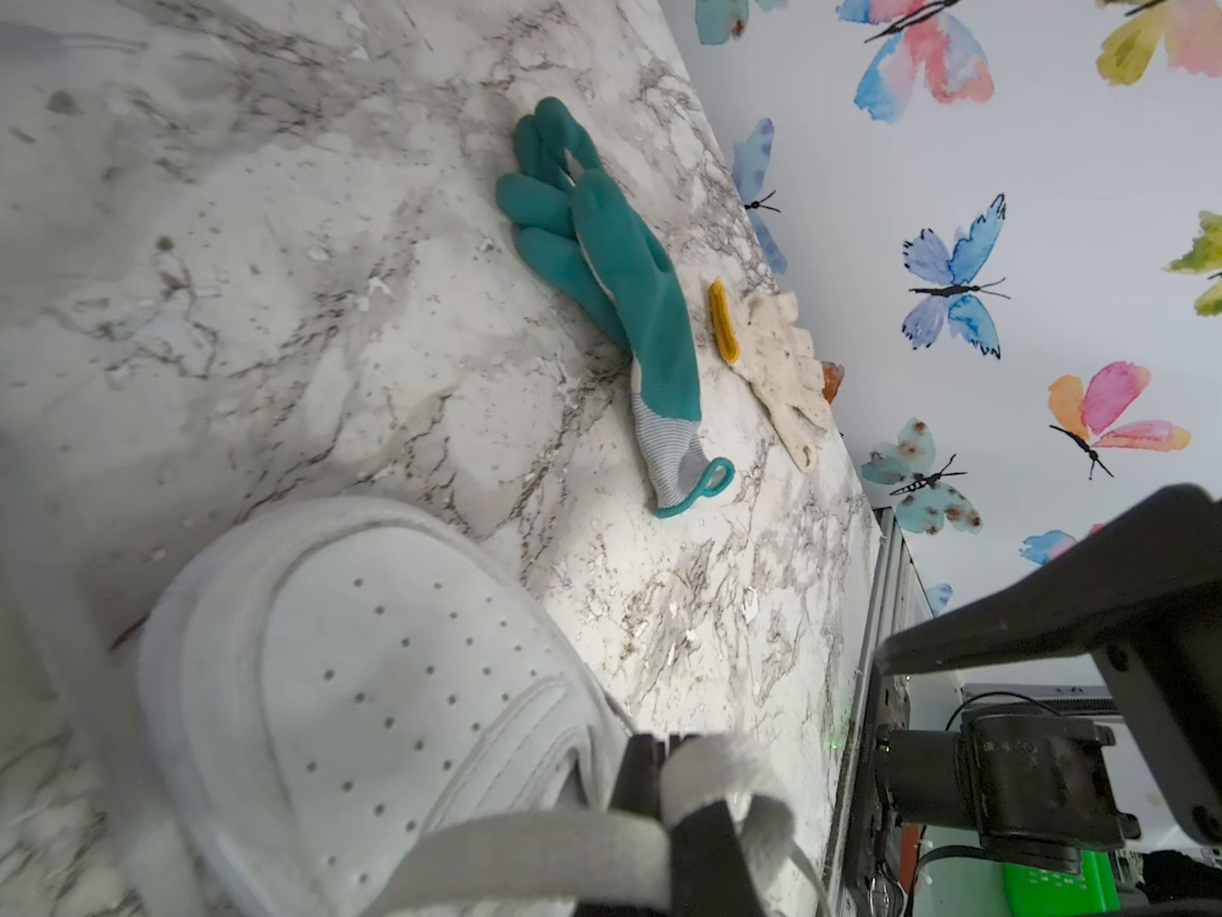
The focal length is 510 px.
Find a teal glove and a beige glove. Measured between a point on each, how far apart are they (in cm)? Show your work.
Teal glove: pixel (585, 240), depth ~ 24.7 cm
Beige glove: pixel (778, 364), depth ~ 45.3 cm
Difference across the image ~ 14.1 cm
Depth difference = 45.3 - 24.7 = 20.6 cm
Distance = sqrt(difference across the image**2 + depth difference**2) = sqrt(14.1**2 + 20.6**2) = 25.0 cm
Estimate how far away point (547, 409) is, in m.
0.241
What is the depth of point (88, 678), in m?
0.115
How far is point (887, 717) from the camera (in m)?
0.448
